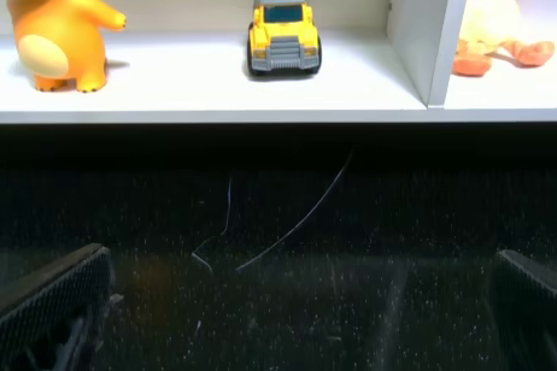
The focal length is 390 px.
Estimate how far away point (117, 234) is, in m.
0.331
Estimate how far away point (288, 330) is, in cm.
25.0
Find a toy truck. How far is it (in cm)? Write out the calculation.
Position in the image: (282, 45)
Endpoints: (250, 25), (314, 25)
Span in pixels = 314 - 250 = 64 px
Actual span ~ 5.3 cm
Distance = focal length * actual span / span in pixels = 390 * 5.3 / 64 = 32.3 cm
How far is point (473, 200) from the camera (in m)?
0.349
